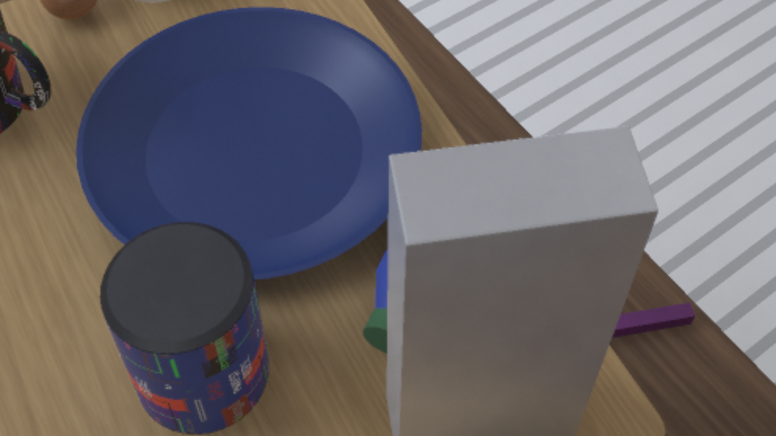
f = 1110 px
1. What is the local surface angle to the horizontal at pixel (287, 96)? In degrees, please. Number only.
0
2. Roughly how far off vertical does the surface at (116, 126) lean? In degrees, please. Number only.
62
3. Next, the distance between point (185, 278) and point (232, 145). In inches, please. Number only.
7.5
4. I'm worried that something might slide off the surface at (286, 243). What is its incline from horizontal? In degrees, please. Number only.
26
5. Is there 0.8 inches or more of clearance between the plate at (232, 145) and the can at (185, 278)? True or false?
False.
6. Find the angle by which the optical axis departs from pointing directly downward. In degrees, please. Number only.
32
